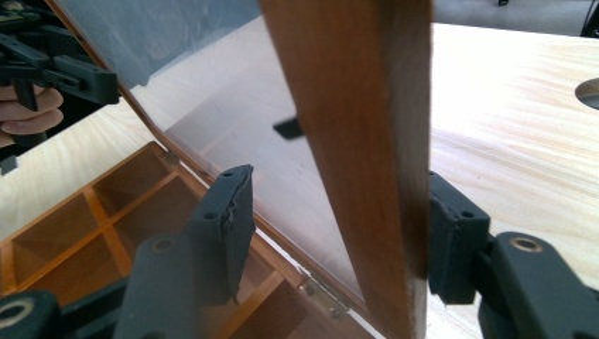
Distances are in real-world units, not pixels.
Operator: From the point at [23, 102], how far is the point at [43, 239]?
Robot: About 4.3 inches, straight-line.
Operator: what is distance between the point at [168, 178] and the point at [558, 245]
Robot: ~10.4 inches
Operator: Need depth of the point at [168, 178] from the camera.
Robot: 9.5 inches from the camera.
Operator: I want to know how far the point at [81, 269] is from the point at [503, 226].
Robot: ~11.1 inches
